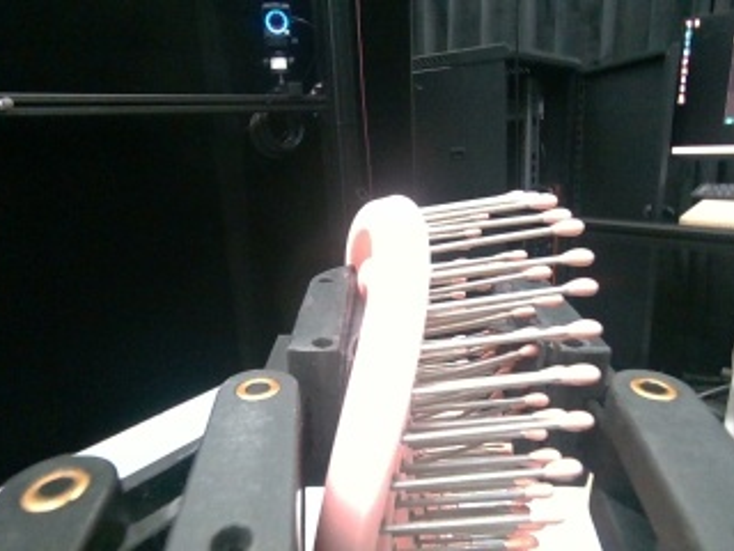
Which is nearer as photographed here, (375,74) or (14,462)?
(14,462)

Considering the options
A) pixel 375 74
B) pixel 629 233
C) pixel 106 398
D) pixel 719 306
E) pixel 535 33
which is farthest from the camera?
pixel 535 33

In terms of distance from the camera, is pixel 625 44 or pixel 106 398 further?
pixel 625 44

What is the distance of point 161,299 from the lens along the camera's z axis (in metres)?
1.241

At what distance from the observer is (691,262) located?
1.636 meters

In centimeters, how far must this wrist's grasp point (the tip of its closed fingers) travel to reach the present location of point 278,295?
138.8

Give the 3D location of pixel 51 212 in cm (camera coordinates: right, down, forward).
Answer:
(-64.9, -13.0, 104.0)

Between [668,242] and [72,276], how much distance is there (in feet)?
3.981

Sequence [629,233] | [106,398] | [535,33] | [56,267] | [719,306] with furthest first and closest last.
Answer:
[535,33] → [719,306] → [106,398] → [56,267] → [629,233]

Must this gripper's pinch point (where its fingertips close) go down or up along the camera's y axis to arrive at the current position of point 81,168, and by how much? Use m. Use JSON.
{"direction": "up", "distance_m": 0.231}

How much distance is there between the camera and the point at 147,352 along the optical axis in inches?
48.81

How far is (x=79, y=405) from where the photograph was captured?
1147 mm

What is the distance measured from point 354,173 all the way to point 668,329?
1078mm

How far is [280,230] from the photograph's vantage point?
1.447 m

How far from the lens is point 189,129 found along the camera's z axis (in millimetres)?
1218

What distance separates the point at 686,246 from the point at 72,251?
1.232 meters

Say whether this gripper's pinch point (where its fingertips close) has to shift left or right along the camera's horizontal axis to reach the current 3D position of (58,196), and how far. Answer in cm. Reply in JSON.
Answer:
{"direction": "left", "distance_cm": 64.9}

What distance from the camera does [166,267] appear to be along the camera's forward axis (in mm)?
1237

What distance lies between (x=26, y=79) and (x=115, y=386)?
2.239ft

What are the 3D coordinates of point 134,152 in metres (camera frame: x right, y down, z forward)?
(-0.524, -0.277, 1.135)

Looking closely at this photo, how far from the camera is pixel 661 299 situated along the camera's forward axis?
149.9 centimetres

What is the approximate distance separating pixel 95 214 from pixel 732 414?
174.1 cm

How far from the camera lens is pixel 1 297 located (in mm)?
1005

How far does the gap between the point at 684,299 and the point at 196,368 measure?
1.595 metres

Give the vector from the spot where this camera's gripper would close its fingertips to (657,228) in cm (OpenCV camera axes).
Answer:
(53.4, -9.5, 80.7)

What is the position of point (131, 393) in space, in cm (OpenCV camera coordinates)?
(-57.3, 28.8, 122.9)

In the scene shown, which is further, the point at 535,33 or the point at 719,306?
the point at 535,33
